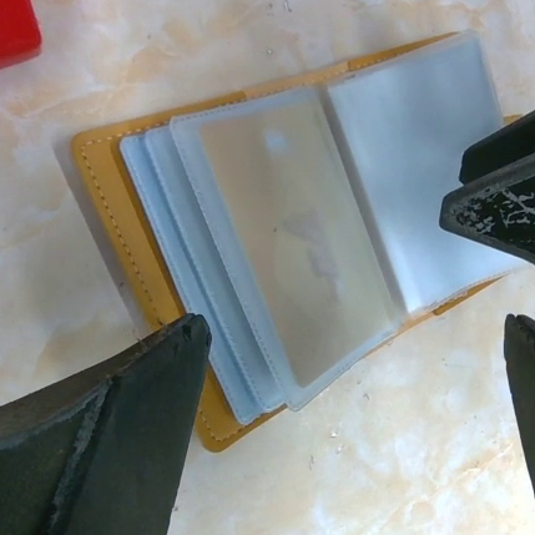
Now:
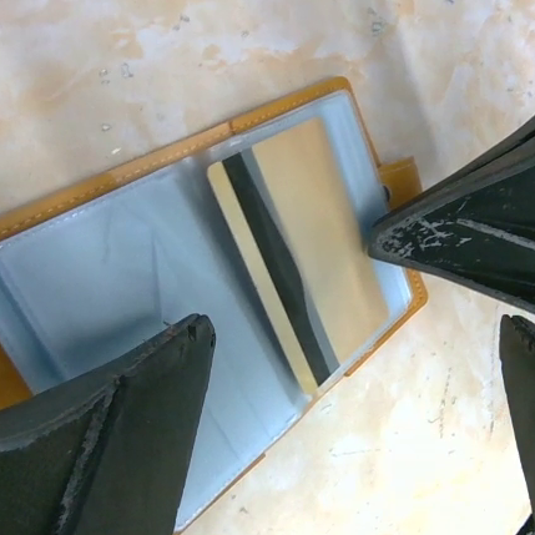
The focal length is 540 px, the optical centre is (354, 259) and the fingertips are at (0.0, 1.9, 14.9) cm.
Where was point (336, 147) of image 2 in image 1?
[462, 86]
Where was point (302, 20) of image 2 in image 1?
out of view
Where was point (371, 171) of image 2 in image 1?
[494, 112]
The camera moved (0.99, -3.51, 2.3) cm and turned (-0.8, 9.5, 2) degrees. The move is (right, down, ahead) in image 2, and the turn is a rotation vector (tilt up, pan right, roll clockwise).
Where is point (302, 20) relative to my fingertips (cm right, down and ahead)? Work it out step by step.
Same point in image 1: out of view, so can't triangulate
Estimated depth ≈ 20.5 cm
Right of the camera = (x - centre x) * depth / focal length = (302 - 354) * 20.5 / 540 = -2.0 cm
Down from the camera = (y - centre y) * depth / focal length = (20 - 259) * 20.5 / 540 = -9.1 cm
Offset = (right, down, depth) - fingertips = (-2.0, -9.1, 20.5) - (0.0, 1.9, 14.9) = (-2.0, -11.0, 5.6) cm
Between the fingers? no
